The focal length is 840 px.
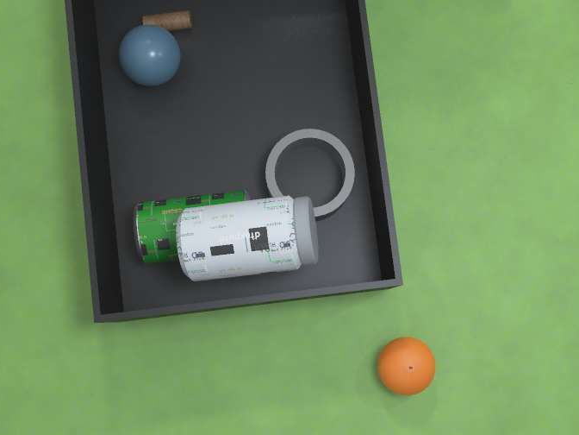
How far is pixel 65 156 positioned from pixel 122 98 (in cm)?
9.1

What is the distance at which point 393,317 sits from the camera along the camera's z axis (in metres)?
0.933

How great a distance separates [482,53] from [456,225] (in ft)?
0.665

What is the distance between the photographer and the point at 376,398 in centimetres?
92.2

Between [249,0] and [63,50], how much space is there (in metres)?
0.220

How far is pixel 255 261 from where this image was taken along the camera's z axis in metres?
0.804

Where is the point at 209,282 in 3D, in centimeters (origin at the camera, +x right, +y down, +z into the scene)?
(-8.8, 7.2, 93.4)

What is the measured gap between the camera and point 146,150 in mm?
952

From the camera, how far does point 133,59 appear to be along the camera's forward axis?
901 millimetres

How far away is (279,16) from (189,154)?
0.189 metres

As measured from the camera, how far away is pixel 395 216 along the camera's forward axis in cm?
94.6

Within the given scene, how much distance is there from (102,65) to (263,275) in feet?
0.989

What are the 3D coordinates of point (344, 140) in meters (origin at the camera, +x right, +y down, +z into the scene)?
(0.062, -0.087, 0.953)

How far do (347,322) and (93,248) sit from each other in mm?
290

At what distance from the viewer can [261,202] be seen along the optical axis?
81.5 centimetres

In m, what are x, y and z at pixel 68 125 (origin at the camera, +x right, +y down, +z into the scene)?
(-0.249, -0.104, 0.958)

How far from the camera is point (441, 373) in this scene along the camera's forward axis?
0.925 metres

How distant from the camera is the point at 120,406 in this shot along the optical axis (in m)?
0.921
